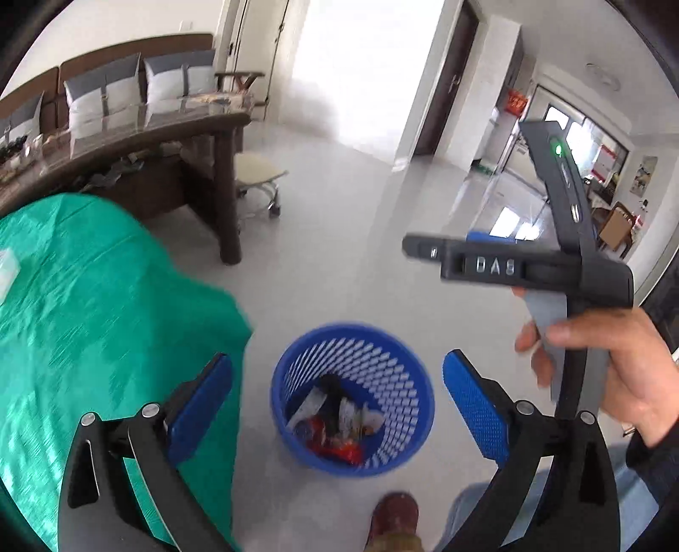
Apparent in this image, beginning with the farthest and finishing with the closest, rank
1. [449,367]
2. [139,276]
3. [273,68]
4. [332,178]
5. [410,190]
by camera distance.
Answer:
[273,68] → [410,190] → [332,178] → [139,276] → [449,367]

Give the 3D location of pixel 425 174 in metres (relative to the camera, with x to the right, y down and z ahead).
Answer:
(0.763, -0.976, 2.073)

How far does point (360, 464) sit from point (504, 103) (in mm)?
4458

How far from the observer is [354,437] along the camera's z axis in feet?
1.512

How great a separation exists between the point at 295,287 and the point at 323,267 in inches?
5.63

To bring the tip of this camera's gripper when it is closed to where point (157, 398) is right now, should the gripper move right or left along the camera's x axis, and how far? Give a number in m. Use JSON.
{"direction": "left", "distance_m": 0.099}

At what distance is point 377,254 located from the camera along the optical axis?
40.74 inches

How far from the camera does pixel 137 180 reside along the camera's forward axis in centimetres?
60.7

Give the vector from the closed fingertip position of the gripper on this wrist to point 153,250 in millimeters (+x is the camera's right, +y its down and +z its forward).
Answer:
(-169, -66, 61)

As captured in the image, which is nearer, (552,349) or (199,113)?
(552,349)

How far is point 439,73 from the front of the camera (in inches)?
61.23

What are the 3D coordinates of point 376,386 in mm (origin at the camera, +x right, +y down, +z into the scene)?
(75, 206, 500)

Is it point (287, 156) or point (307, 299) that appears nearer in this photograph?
point (307, 299)

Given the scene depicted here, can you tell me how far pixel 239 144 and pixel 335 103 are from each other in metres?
1.060

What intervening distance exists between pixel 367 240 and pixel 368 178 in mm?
761

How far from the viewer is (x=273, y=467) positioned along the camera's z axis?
1.429ft

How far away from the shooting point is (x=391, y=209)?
1370 millimetres

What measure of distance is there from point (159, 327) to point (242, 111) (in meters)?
0.600

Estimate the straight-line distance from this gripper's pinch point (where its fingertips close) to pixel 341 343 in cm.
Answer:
33.2

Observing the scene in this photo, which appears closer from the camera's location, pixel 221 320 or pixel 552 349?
pixel 552 349

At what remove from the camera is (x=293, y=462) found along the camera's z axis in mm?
454

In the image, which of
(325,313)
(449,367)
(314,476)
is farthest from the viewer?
(325,313)

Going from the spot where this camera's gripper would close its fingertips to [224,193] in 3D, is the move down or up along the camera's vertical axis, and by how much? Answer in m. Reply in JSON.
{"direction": "up", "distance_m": 0.287}

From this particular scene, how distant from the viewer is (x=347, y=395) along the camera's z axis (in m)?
0.524

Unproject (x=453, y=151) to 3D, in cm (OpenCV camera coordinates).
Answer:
(141.4, -166.1, 272.4)

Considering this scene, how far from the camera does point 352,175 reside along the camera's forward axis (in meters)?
1.606

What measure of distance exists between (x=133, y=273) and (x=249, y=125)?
2740mm
